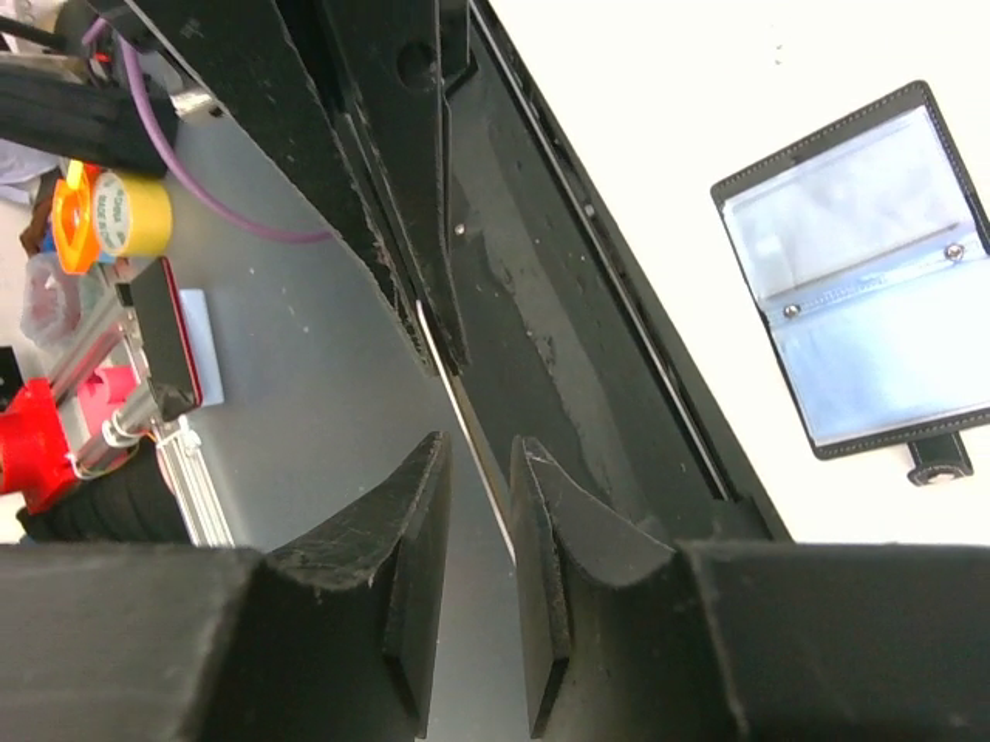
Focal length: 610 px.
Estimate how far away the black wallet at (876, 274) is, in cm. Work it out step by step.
True span ≈ 17.3 cm
Edges: (819, 132), (956, 474)
Apparent span = √((956 - 819)² + (474 - 132)²) = 368 px
Distance from the camera = focal length · true span / apparent span = 610 · 17.3 / 368 = 28.7 cm
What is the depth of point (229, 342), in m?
0.615
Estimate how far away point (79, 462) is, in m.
0.793
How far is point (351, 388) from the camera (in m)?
0.518
